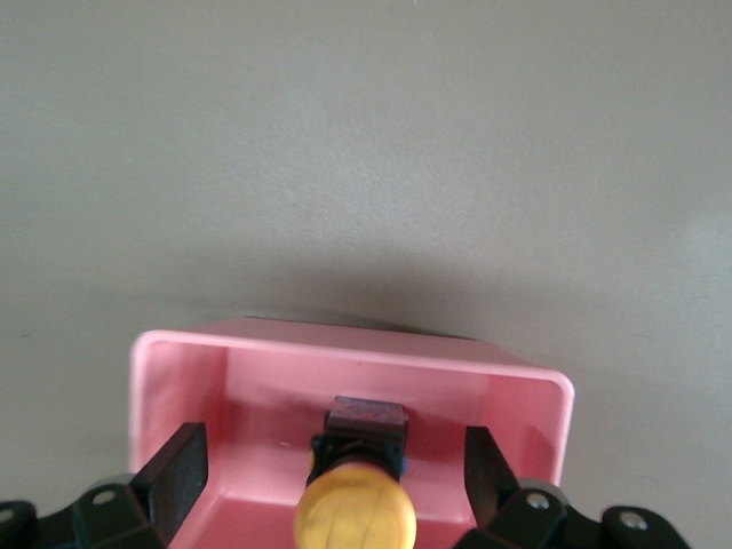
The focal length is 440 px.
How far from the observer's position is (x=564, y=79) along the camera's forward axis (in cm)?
20.3

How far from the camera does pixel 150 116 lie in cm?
20.7

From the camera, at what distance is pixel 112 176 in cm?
21.0

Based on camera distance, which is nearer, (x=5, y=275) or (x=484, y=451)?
(x=484, y=451)

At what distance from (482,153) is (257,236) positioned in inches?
4.44

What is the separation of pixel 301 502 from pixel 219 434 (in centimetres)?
9.5

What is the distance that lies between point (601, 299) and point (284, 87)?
18.1 centimetres

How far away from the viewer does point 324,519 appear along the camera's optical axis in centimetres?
12.7

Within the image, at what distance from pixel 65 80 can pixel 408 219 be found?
174 mm

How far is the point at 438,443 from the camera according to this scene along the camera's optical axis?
8.59 inches

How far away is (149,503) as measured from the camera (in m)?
0.111

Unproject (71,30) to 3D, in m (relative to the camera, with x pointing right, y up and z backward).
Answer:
(-0.139, 0.115, -0.204)

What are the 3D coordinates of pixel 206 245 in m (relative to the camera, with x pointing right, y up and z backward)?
(-0.078, 0.015, -0.212)

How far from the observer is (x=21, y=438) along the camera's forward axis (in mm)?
223

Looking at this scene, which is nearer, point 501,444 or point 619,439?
point 501,444

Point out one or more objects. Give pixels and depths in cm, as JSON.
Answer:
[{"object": "pink box", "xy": [343, 348], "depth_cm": 15.2}, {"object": "yellow button", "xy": [355, 503], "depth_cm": 13.0}]

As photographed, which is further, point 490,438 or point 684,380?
point 684,380

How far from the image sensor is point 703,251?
209mm
